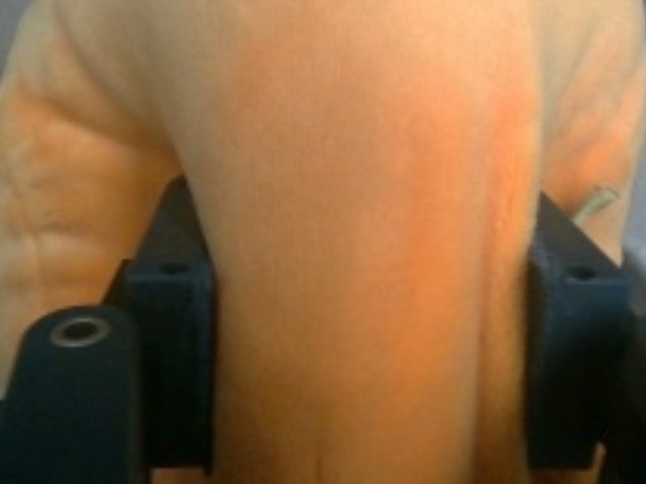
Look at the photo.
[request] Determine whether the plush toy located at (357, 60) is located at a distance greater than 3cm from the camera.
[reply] Yes
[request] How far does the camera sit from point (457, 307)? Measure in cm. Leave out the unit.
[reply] 7.8
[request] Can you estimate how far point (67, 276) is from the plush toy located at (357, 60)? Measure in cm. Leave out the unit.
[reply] 6.6
